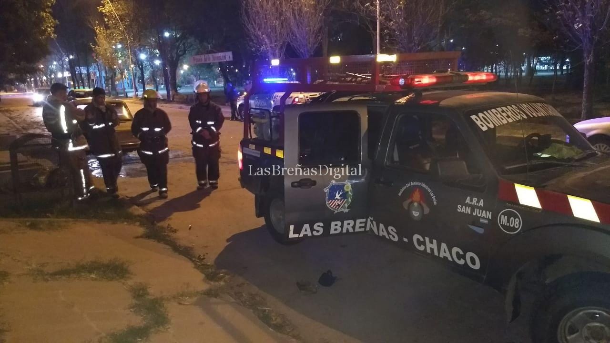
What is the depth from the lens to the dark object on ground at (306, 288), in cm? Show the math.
Opposite edges: (296, 285), (317, 289)
Actual size parallel to the image plane ≈ 21.0 cm
Size in pixels = √((317 - 296)² + (289 - 285)²) = 21 px
Focal length ≈ 490 px
Depth = focal length · actual size / size in pixels = 490 · 21.0 / 21 = 490.0 cm
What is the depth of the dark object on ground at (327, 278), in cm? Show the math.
Opposite edges: (318, 283), (333, 272)
Actual size parallel to the image plane ≈ 18.0 cm
Size in pixels = √((333 - 318)² + (283 - 272)²) = 19 px
Depth = focal length · actual size / size in pixels = 490 · 18.0 / 19 = 464.2 cm
